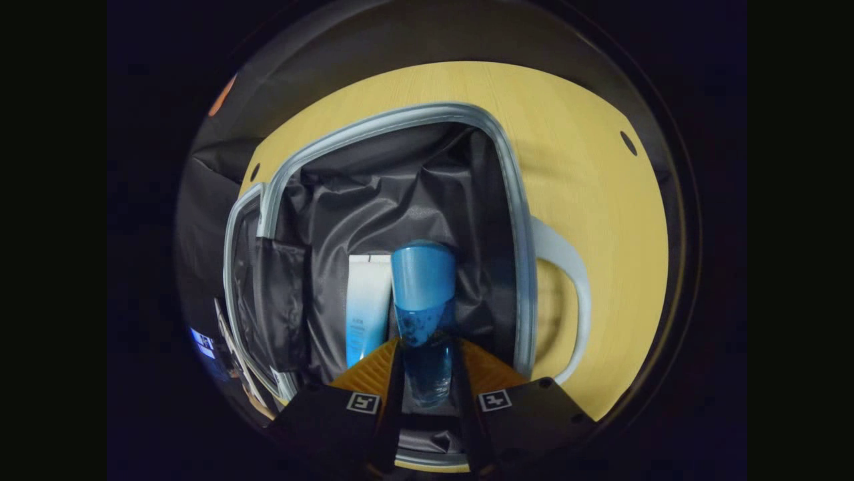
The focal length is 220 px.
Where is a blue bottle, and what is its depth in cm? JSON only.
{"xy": [422, 259], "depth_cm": 12.2}
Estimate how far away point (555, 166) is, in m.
0.168
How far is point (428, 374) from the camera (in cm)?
11.9
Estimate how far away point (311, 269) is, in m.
0.196
